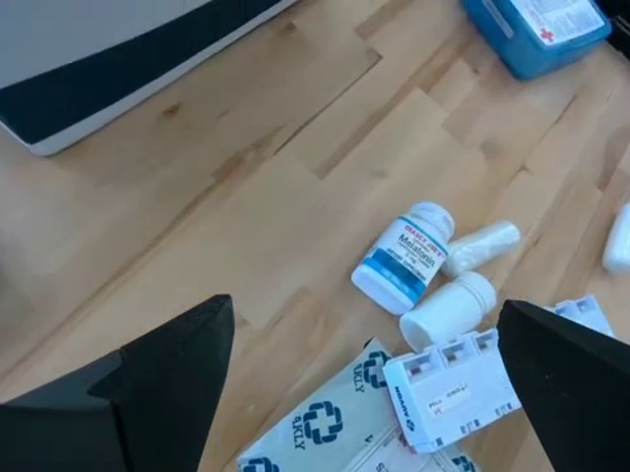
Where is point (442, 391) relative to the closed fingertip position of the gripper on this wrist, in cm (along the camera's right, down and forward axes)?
(6.6, 7.6, 15.0)

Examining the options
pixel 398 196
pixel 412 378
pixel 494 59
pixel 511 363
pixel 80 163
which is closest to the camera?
pixel 511 363

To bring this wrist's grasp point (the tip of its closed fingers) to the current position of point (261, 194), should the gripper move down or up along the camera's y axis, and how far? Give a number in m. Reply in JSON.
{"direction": "up", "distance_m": 0.054}

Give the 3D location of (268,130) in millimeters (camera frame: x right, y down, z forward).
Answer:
(-40, -92, 371)

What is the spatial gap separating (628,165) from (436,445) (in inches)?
16.87

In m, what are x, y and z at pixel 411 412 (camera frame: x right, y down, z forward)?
(0.058, 0.106, 0.251)

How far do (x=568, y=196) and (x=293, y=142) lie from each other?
29.6cm

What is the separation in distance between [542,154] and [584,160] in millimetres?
58

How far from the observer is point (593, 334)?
0.262 feet

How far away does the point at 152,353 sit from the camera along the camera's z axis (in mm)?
73

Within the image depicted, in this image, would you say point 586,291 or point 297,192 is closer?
point 297,192

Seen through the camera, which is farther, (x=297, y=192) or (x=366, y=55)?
(x=366, y=55)

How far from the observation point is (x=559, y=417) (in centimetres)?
7.9

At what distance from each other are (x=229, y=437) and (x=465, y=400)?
0.156m

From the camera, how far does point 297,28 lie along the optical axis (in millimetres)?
419

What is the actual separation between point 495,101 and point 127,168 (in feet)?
1.231

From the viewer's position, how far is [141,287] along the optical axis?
0.301 m

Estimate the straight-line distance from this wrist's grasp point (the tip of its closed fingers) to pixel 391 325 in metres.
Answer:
0.239

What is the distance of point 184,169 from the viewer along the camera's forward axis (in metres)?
0.339

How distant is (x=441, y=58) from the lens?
1.501 feet

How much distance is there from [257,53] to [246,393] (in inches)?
11.72

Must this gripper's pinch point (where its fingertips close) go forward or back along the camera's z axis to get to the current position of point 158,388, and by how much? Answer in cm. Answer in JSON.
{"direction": "back", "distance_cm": 4.1}

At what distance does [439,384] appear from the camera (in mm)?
260

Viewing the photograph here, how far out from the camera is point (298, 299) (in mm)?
326

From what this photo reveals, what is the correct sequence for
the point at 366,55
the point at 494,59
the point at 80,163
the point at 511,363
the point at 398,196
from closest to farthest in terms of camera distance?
the point at 511,363
the point at 80,163
the point at 398,196
the point at 366,55
the point at 494,59

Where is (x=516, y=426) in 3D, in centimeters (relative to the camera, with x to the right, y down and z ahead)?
(16.2, 15.4, 33.4)

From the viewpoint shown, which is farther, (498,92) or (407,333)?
(498,92)
